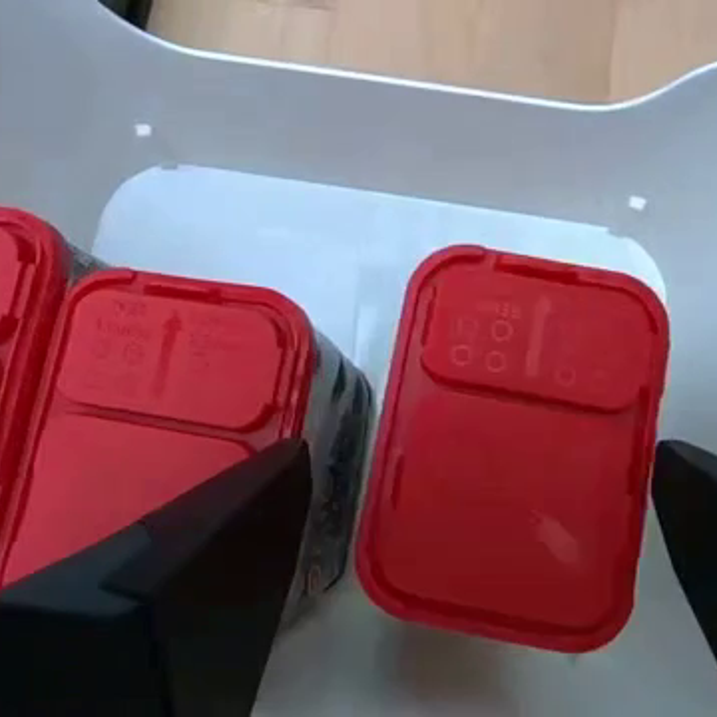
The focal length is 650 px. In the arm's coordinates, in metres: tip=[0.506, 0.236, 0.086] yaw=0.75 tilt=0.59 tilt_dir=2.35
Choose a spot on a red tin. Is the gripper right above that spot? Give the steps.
Red tin: pixel (506, 447)
Going straight down, the gripper lands at: (481, 477)
Error right in the image ≈ 0.004 m
Error up in the image ≈ 0.004 m
Image right, in the arm's axes = (cos(yaw), sin(yaw)) = (cos(0.75), sin(0.75)) = (0.732, 0.682)
Image up, in the arm's axes = (-sin(yaw), cos(yaw)) = (-0.682, 0.732)
Move = error right × image right + error up × image up = 0.004 × (0.732, 0.682) + 0.004 × (-0.682, 0.732) = (0.000, 0.006) m
Goal = tip + move = (0.506, 0.236) + (0.000, 0.006) = (0.506, 0.242) m
Distance to move = √(0.000² + 0.006²) = 0.006 m
Lined up (within 0.02 m)? 0.006 < 0.02, so yes
